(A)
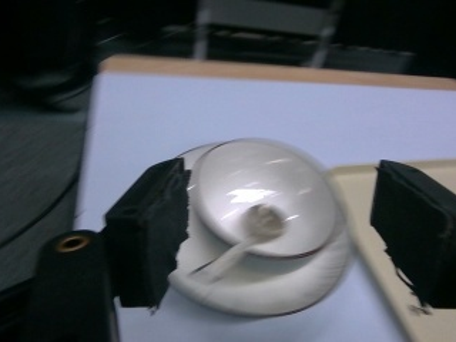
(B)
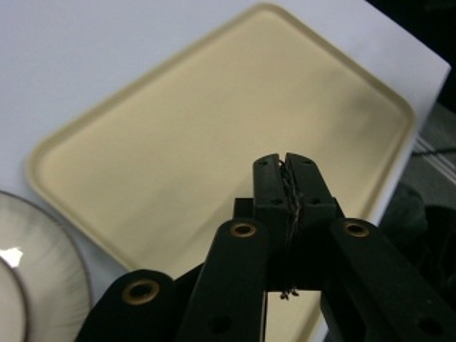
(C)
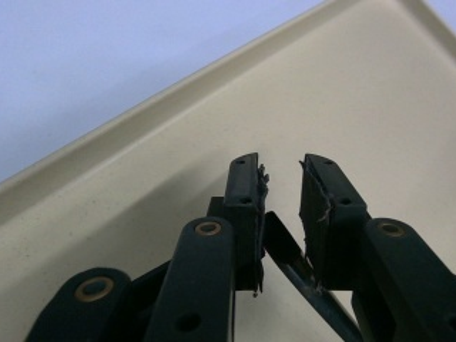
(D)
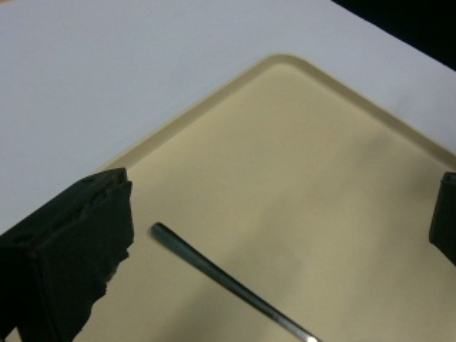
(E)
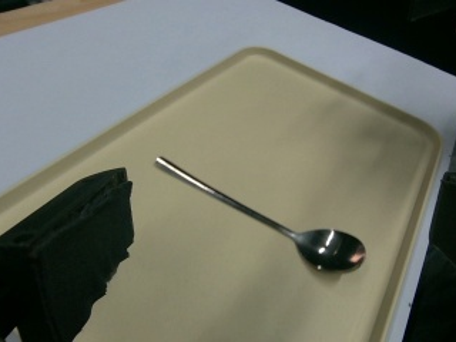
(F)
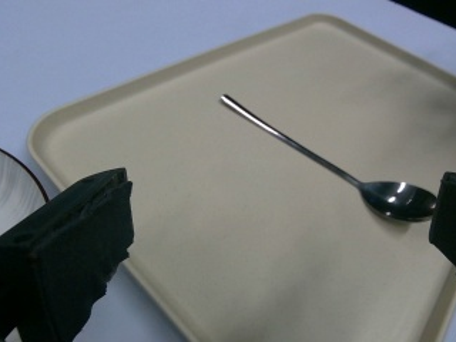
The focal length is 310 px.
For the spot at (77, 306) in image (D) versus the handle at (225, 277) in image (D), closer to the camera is the spot at (77, 306) in image (D).
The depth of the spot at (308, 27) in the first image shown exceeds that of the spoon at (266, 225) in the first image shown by 148 centimeters.
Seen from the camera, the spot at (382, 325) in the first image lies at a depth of 23 centimeters.
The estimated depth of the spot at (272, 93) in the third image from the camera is 16 centimeters.
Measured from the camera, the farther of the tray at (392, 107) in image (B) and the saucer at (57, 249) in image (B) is the tray.
